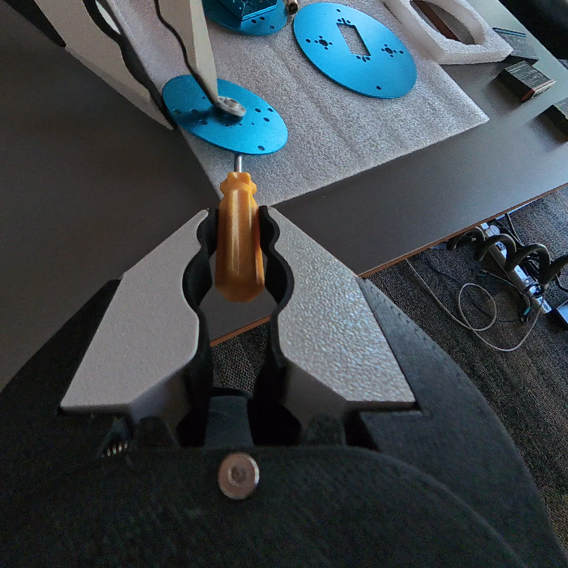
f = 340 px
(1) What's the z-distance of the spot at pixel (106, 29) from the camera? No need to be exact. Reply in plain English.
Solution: The camera is 14 cm from the spot at pixel (106, 29).
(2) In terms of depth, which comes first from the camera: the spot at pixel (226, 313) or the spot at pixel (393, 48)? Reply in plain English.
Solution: It looks like the spot at pixel (226, 313) is nearer.
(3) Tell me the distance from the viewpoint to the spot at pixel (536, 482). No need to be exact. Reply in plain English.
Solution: Approximately 109 cm.
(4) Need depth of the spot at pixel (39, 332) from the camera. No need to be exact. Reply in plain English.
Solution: Maybe 14 cm.
